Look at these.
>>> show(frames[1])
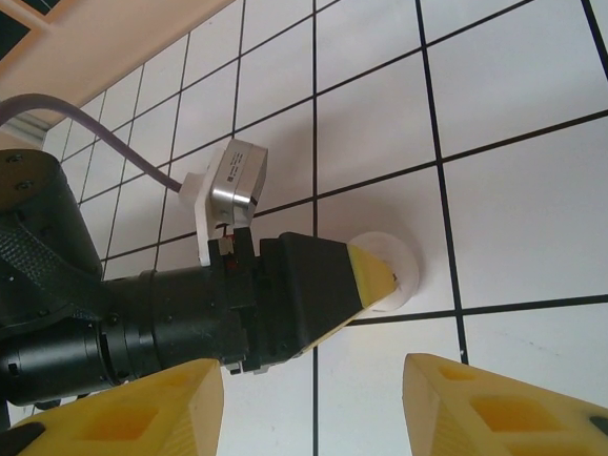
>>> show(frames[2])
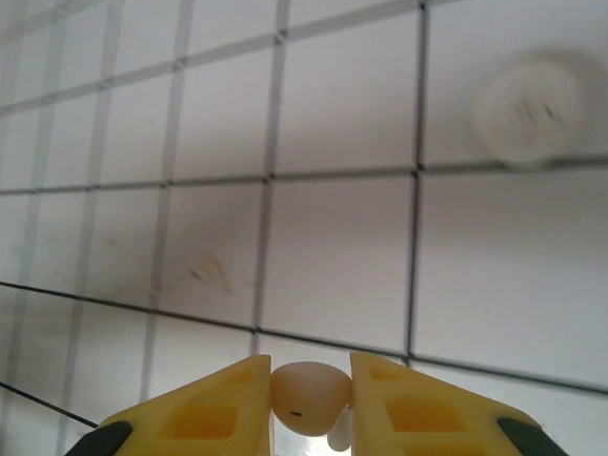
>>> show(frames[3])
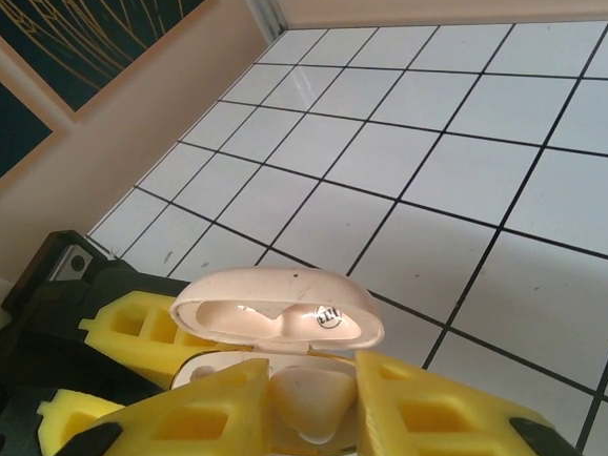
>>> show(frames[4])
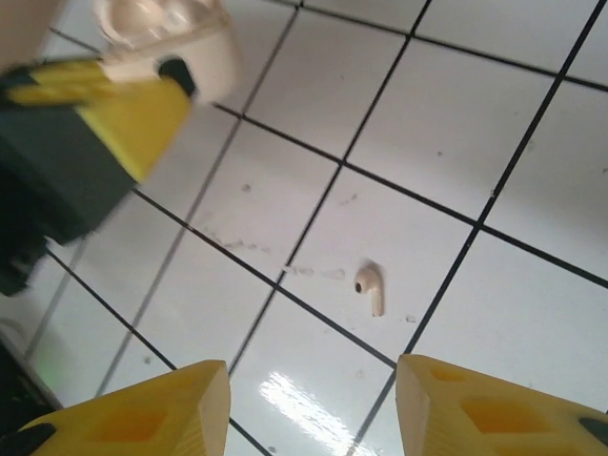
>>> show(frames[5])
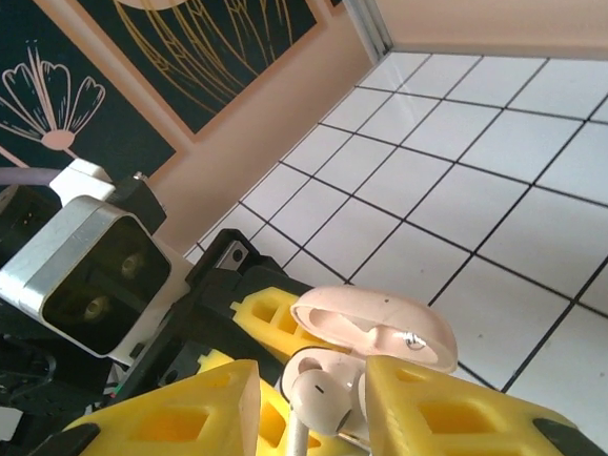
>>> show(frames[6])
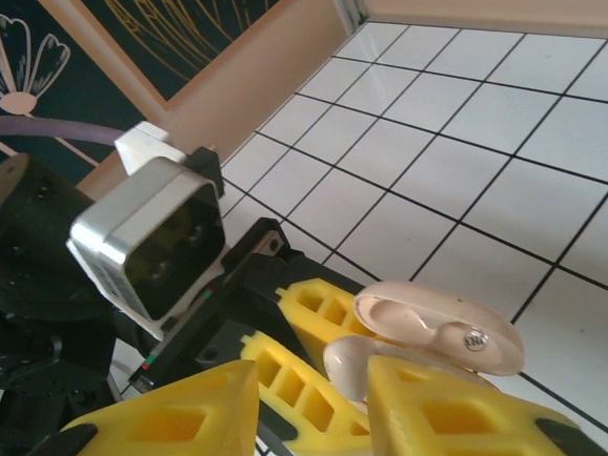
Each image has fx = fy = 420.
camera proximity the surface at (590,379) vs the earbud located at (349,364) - The earbud located at (349,364)
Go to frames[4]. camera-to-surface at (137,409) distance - 70 millimetres
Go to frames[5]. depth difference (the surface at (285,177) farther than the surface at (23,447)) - 313 millimetres
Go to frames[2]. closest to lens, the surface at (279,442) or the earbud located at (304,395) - The earbud located at (304,395)
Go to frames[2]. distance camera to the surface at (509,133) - 187 millimetres
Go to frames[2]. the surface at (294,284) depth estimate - 258 millimetres
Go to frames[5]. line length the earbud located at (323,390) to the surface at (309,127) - 673 millimetres
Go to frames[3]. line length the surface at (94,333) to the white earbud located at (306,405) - 72 millimetres
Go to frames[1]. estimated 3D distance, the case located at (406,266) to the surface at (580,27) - 178 millimetres
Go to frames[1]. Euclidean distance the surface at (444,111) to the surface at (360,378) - 187 millimetres
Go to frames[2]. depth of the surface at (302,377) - 91 millimetres
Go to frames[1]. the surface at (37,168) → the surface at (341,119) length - 234 millimetres
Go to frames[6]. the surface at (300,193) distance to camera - 571 millimetres
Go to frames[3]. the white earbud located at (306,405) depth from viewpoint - 86 millimetres
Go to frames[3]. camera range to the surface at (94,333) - 122 millimetres
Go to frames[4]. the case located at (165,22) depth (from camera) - 161 millimetres
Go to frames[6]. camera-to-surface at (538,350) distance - 335 millimetres
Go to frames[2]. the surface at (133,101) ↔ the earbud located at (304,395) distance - 346 millimetres
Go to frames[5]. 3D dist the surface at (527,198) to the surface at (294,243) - 288 millimetres
